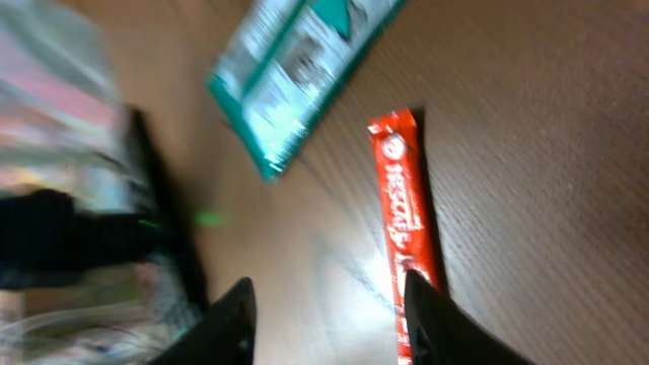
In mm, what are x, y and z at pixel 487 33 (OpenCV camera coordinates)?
(91, -81, 179)

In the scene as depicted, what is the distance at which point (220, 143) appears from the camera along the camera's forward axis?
0.347 metres

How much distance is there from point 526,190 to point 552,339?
0.073 metres

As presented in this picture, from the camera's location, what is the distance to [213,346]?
6.2 centimetres

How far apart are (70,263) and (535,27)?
0.395 metres

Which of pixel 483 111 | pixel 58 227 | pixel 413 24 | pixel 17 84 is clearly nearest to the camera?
pixel 483 111

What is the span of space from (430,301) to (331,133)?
187mm

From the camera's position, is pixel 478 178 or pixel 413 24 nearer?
pixel 478 178

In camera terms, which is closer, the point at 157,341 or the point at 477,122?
the point at 477,122

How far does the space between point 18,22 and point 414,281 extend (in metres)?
0.893

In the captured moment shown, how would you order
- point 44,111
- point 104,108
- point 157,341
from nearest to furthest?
point 157,341
point 44,111
point 104,108

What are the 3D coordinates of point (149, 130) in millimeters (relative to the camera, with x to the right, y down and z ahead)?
(-244, -72, 465)

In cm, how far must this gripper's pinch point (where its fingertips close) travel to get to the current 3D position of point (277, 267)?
19.9

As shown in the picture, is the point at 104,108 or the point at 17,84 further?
the point at 104,108

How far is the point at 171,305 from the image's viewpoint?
0.350 metres

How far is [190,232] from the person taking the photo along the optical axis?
38.3 centimetres

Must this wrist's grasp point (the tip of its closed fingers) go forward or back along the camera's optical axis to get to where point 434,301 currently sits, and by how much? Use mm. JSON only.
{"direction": "back", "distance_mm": 21}

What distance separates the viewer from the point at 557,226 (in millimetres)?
157

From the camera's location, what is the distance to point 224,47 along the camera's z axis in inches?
13.64

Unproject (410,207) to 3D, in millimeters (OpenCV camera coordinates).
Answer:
(53, 16, 197)

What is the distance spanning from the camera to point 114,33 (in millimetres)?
579

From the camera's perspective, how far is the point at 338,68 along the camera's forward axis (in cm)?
23.2

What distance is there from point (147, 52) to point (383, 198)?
448mm

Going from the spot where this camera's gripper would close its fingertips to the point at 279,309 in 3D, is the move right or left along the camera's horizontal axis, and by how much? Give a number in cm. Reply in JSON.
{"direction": "left", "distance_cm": 3.6}

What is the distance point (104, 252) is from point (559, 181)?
14.82 inches

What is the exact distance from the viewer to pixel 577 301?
15.2cm

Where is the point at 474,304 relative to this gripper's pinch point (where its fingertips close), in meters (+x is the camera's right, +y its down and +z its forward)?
(0.085, 0.034, 0.086)
